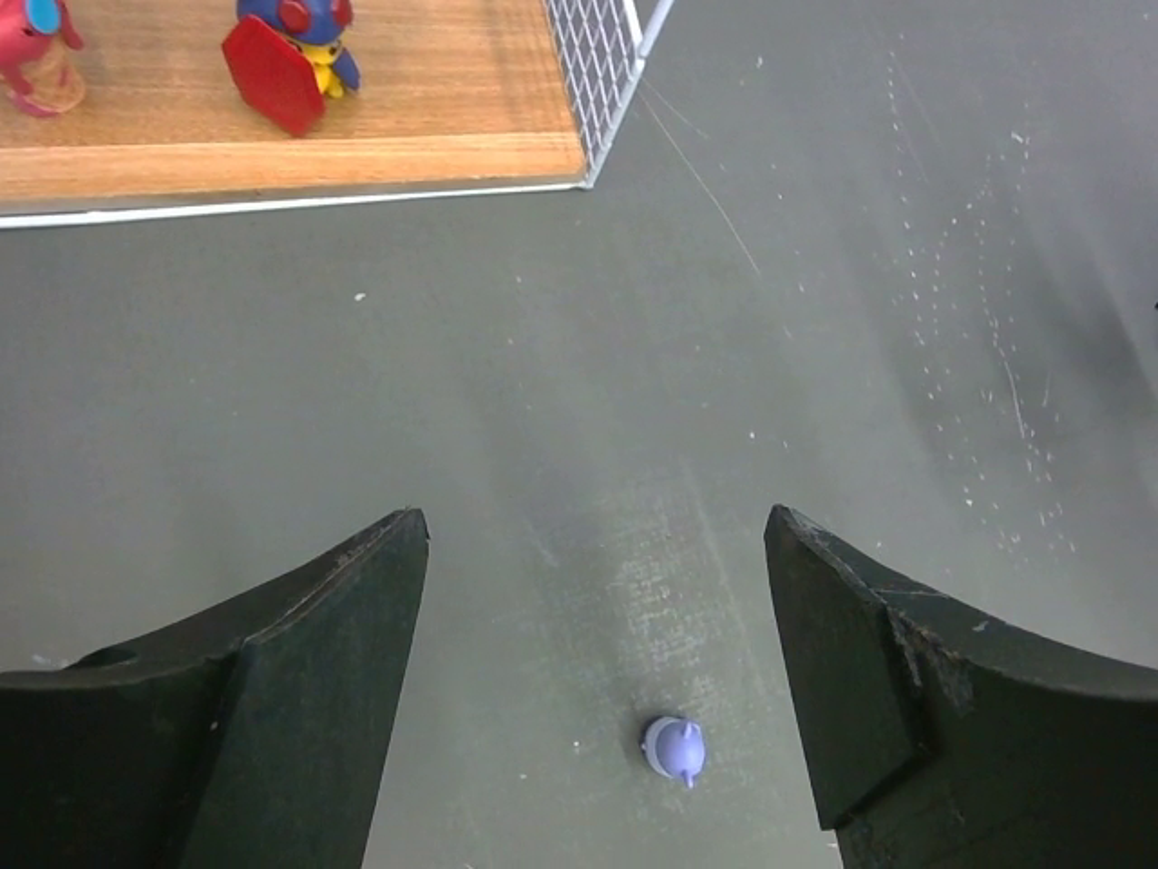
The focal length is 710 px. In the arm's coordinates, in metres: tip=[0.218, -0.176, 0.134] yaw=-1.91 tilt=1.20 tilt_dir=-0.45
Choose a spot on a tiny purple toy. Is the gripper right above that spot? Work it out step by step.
Tiny purple toy: at (673, 746)
Spot straight below the gripper: (504, 584)
Offset right in the image ≈ 0.059 m
Offset up in the image ≈ -0.055 m
Image right, in the arm's axes = (cos(yaw), sin(yaw)) = (cos(-1.91), sin(-1.91)) = (-0.333, -0.943)
Image up, in the arm's axes = (-sin(yaw), cos(yaw)) = (0.943, -0.333)
Move = offset right × image right + offset up × image up = 0.059 × (-0.333, -0.943) + (-0.055) × (0.943, -0.333) = (-0.072, -0.037) m
Goal = tip + move = (0.218, -0.176) + (-0.072, -0.037) = (0.146, -0.213) m
Length of the move = √((-0.072)² + (-0.037)²) = 0.081 m
Lined up (within 0.02 m)? 0.081 ≥ 0.02, so no
